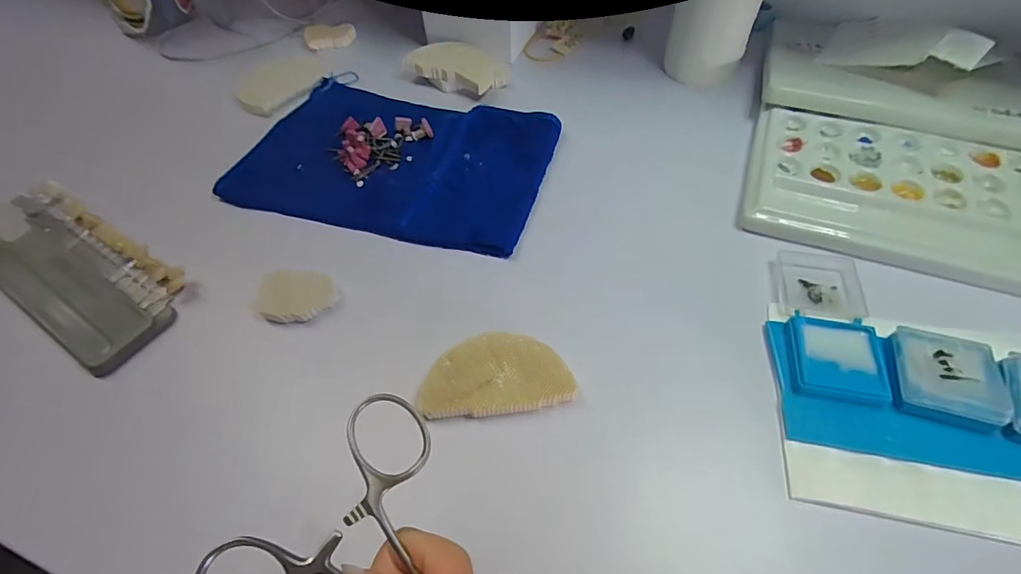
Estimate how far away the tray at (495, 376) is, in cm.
24.9
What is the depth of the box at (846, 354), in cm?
24.5
